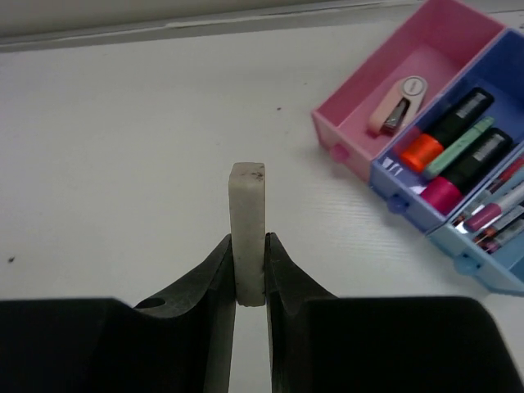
The estimated width of the beige eraser block is 12 mm.
Relative to the camera, the pink bin sits at a depth of 322 mm.
The real-world distance between the small pink stapler at pixel (397, 110) and the pale green pen at pixel (440, 163) is approximately 71 mm.
